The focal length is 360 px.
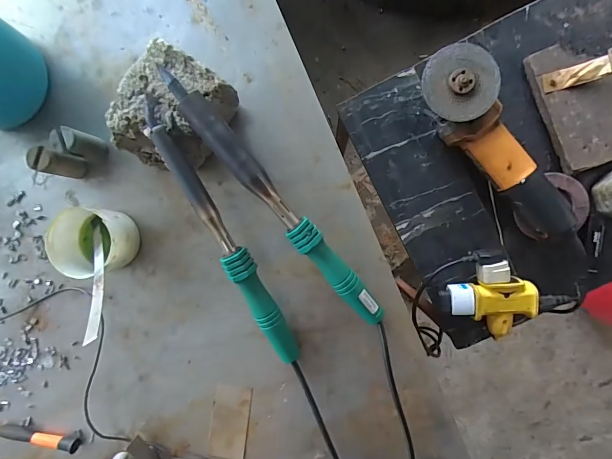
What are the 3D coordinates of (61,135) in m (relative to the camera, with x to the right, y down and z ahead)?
(-0.225, -0.087, 0.332)

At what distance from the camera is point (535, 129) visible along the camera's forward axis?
0.52 m

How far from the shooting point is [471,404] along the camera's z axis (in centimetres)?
112.5

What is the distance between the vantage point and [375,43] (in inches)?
43.49

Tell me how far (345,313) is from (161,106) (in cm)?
26.2

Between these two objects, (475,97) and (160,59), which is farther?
(475,97)

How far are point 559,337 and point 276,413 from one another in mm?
1068

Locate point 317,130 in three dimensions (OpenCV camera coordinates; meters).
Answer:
(0.012, -0.102, 0.373)

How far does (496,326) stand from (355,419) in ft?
0.84

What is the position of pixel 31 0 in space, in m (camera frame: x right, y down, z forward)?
(-0.291, -0.243, 0.383)

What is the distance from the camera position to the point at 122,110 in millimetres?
316

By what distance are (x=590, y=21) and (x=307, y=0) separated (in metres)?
0.79

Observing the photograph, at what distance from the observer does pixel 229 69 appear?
373 millimetres

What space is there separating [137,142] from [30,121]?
0.16m

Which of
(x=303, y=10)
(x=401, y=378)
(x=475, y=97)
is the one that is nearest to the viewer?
(x=401, y=378)

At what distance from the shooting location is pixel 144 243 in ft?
1.27

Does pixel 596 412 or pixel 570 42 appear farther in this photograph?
pixel 596 412

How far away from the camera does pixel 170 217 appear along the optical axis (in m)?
0.38

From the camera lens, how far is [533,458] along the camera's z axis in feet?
3.64

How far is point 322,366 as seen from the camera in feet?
1.24

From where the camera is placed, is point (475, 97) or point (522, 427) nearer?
point (475, 97)

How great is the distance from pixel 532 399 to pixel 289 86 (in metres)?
1.24

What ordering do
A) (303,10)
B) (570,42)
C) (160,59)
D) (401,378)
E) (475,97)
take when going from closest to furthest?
(160,59) < (401,378) < (475,97) < (570,42) < (303,10)
